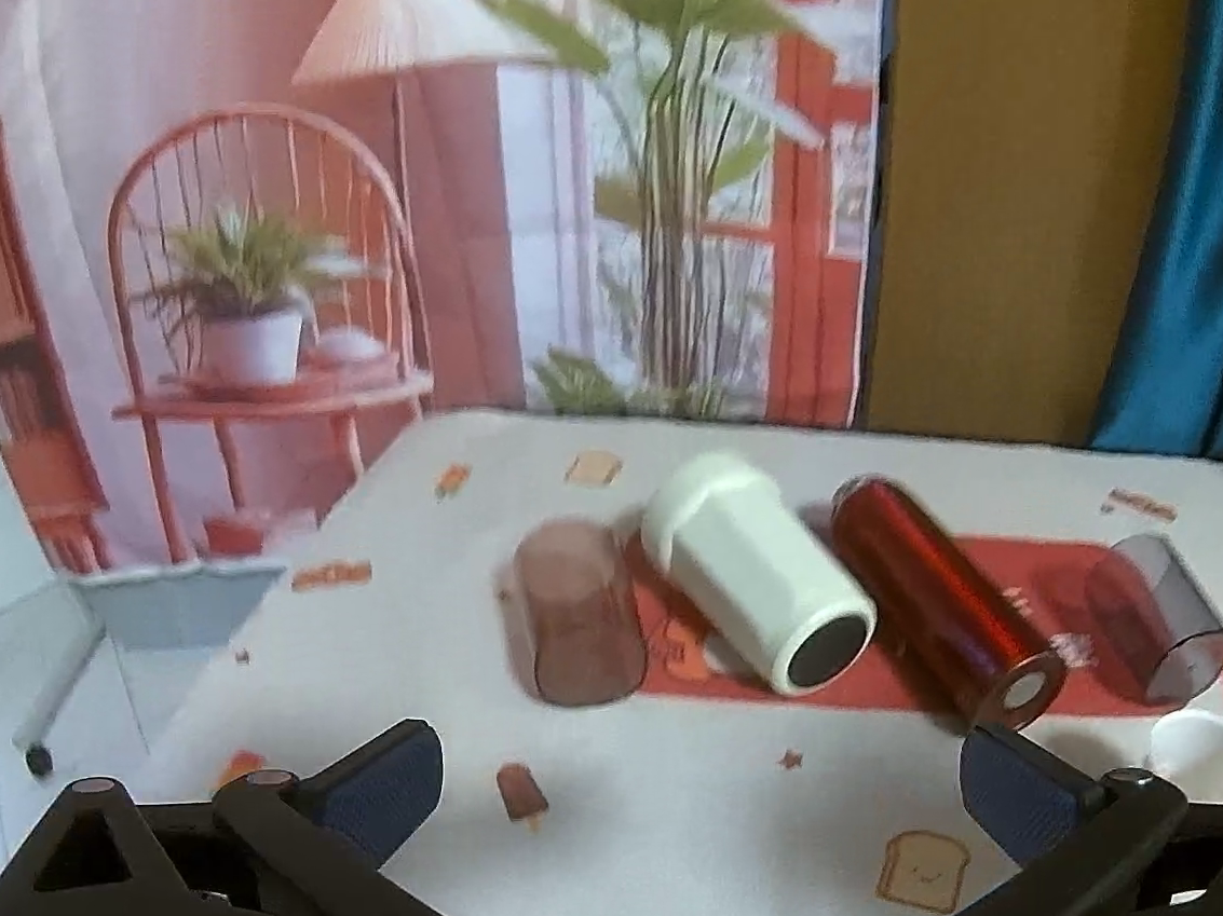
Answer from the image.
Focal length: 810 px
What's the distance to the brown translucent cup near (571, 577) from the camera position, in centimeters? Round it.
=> about 44 centimeters
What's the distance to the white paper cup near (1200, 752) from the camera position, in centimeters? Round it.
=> about 34 centimeters
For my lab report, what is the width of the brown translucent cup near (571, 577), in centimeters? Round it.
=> about 6 centimeters
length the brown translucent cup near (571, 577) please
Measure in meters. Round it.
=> about 0.11 meters
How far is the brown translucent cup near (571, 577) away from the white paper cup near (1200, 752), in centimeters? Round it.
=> about 35 centimeters
